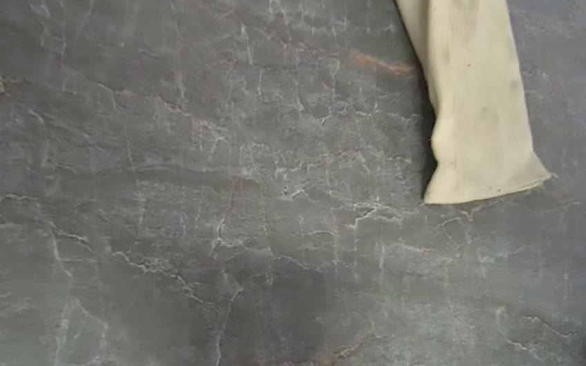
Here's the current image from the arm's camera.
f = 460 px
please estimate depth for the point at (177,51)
0.223m

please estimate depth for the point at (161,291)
0.203m

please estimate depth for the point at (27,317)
0.171m

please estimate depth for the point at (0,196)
0.172m

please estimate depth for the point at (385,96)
0.298m

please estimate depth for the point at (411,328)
0.286m

